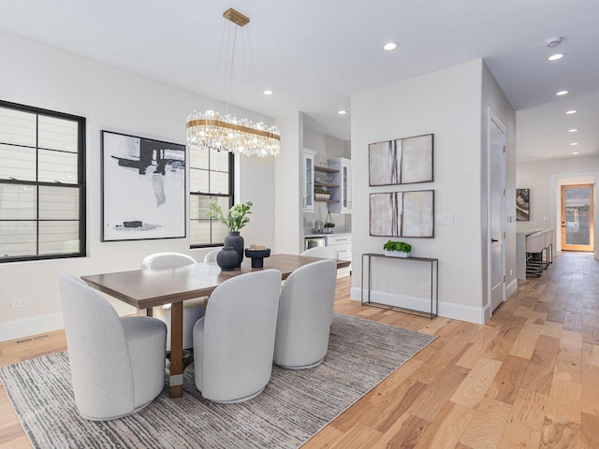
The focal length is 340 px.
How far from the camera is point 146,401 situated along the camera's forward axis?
1.99 meters

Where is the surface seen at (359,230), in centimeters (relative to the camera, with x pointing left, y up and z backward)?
(-81, -8, -454)

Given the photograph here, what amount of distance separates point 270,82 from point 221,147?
1.54 meters

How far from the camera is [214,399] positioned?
80.0 inches

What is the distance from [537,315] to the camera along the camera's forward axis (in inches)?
154

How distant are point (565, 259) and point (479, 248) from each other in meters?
7.35

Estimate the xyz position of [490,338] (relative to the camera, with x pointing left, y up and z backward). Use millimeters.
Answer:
(-1808, -1074, -3201)

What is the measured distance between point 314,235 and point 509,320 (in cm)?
311

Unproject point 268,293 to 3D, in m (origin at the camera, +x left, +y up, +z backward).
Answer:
(0.19, -0.42, -2.05)

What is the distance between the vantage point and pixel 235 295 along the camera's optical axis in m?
1.91

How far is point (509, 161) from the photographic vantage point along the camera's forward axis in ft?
16.4

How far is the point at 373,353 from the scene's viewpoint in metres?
2.84

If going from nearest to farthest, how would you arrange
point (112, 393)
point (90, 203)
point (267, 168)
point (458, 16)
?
point (112, 393)
point (458, 16)
point (90, 203)
point (267, 168)

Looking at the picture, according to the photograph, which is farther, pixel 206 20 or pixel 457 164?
pixel 457 164

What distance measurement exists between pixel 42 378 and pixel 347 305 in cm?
313

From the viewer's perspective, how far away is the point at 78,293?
174 centimetres

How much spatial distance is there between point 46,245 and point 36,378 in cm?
150

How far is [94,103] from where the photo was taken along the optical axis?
11.8 ft

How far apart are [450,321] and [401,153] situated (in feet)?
6.55

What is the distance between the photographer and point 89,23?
2.93 meters

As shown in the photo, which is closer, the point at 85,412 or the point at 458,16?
the point at 85,412

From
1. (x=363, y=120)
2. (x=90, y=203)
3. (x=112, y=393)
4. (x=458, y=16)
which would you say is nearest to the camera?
(x=112, y=393)
